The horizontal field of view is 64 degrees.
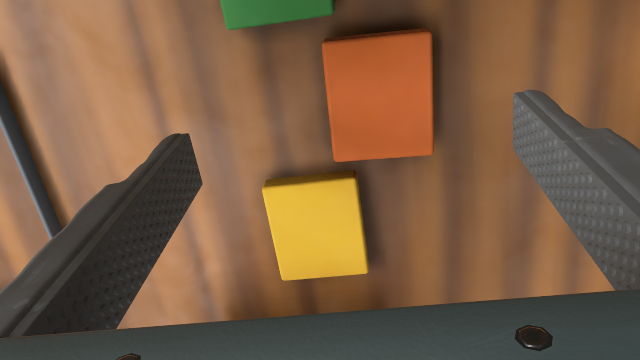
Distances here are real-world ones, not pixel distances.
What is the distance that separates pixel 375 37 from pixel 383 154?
0.057 meters

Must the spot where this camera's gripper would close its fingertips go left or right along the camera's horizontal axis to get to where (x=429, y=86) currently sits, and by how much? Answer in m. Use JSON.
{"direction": "right", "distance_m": 0.039}

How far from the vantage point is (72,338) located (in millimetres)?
83

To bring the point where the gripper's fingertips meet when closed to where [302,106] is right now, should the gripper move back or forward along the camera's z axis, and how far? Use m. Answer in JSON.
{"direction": "forward", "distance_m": 0.050}

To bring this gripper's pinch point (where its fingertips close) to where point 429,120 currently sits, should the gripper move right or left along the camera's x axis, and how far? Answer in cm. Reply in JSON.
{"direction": "right", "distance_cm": 4.1}

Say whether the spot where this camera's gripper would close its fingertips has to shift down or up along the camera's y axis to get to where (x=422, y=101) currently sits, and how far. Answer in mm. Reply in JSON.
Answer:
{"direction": "up", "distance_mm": 21}

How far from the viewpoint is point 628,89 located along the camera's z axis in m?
0.243

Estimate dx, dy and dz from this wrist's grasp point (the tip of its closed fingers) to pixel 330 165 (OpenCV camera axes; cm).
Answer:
(-0.6, 0.8, 6.3)

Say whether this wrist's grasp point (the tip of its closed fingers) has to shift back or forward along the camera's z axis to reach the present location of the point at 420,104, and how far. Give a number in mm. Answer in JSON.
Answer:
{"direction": "forward", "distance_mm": 33}

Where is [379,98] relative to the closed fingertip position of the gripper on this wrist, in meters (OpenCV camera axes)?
(0.016, -0.023, 0.033)

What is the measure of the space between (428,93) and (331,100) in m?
0.045

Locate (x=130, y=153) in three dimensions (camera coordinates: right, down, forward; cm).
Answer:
(-10.2, -1.4, 27.5)

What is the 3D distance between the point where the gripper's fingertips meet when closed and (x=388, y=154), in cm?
5.0

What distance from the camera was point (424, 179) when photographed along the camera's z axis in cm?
27.0

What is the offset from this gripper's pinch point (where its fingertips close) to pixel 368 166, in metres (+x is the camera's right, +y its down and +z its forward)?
(0.014, 0.009, 0.062)

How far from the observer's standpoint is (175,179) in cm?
19.1

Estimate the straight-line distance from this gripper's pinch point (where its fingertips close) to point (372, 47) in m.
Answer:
0.051

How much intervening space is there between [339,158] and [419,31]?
0.232ft

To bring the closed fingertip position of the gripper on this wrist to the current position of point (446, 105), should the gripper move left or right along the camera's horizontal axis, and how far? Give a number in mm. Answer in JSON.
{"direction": "right", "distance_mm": 51}

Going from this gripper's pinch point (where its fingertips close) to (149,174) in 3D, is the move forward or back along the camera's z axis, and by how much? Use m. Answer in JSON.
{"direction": "back", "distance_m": 0.033}
